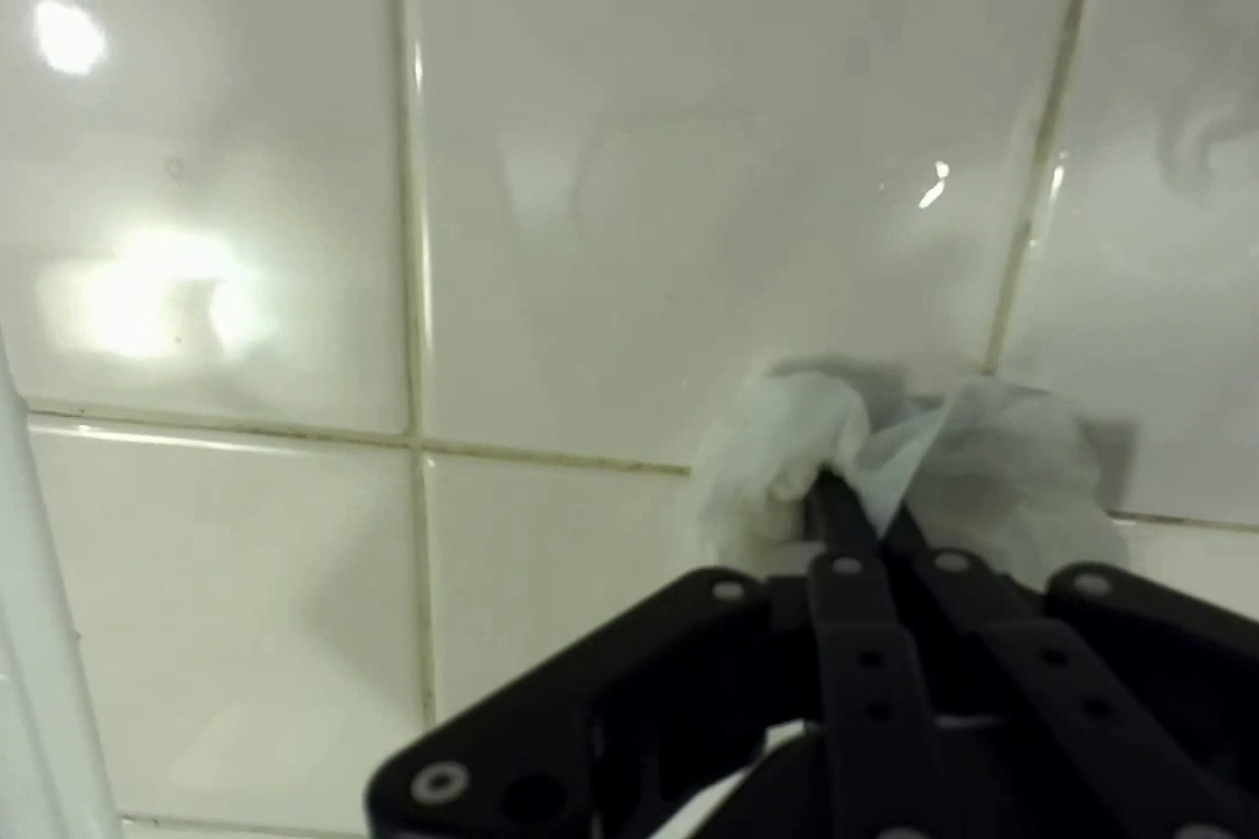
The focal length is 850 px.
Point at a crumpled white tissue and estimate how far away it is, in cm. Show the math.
Position in the image: (1012, 460)
Edge pixels: (695, 462), (1102, 481)
Apparent span = sqrt((1102 - 695)^2 + (481 - 462)^2) = 407 px
Actual span: about 8.1 cm
Depth = focal length * actual span / apparent span = 850 * 8.1 / 407 = 16.9 cm
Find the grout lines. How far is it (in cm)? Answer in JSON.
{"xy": [415, 443], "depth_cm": 17.5}
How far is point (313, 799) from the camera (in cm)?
21.4
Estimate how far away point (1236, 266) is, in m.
0.154
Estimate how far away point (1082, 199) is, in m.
0.151
